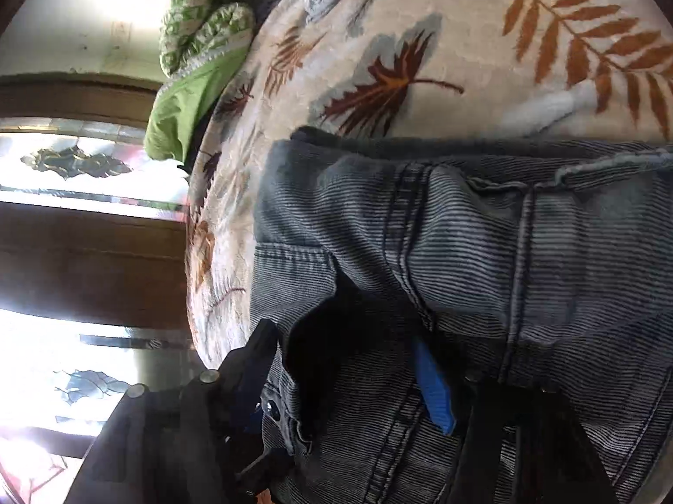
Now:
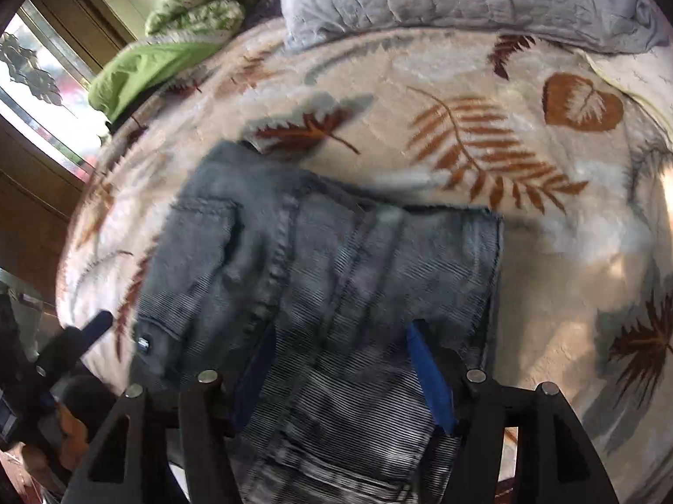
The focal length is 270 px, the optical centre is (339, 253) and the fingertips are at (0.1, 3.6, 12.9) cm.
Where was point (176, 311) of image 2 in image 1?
[281, 379]
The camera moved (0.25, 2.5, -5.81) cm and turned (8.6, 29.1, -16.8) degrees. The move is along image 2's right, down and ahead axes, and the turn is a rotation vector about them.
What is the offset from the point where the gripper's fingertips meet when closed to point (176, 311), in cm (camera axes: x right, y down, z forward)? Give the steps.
In image 1: (281, 379)
Lens distortion: too large to triangulate
Depth ≈ 13.6 cm
Right of the camera ≈ -9.7 cm
Down from the camera ≈ 3.5 cm
From the fingertips = (right, down, depth) - fingertips = (-9.7, 3.5, 13.6) - (0.1, 3.6, 12.9) = (-9.8, -0.1, 0.7) cm
Between the fingers? no
